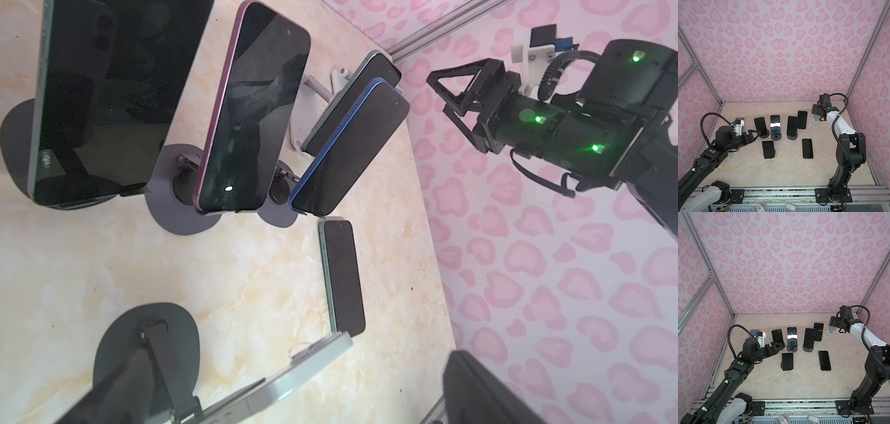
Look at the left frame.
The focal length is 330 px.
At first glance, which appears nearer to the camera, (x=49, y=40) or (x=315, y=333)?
(x=49, y=40)

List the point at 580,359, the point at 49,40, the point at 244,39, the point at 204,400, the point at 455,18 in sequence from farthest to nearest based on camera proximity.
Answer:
the point at 455,18 → the point at 580,359 → the point at 204,400 → the point at 244,39 → the point at 49,40

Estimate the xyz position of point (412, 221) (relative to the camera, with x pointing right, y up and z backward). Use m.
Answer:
(0.148, -0.015, -0.721)

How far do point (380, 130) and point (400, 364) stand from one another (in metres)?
0.38

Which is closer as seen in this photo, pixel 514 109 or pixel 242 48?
pixel 242 48

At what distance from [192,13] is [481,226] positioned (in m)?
0.77

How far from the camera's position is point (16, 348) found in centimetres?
18.5

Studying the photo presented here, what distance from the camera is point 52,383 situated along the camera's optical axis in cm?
19.7

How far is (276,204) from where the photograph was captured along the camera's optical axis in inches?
15.51

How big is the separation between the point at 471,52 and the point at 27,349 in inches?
35.26

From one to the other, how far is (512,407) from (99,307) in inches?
10.14

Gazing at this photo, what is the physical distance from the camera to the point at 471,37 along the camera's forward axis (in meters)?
0.79

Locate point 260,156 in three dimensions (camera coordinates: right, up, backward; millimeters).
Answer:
(-66, 44, -263)

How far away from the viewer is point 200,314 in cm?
28.9

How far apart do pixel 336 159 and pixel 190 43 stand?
18.4 centimetres

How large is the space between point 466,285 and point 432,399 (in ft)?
0.90

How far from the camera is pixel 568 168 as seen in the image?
0.39 metres

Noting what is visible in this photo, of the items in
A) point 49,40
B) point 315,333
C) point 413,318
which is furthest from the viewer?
point 413,318

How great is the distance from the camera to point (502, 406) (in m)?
0.08

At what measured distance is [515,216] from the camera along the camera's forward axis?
0.76 metres

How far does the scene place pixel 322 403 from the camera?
1.304 feet

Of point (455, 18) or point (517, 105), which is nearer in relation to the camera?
point (517, 105)

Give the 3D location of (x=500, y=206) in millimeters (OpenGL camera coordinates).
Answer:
(348, 17, -775)
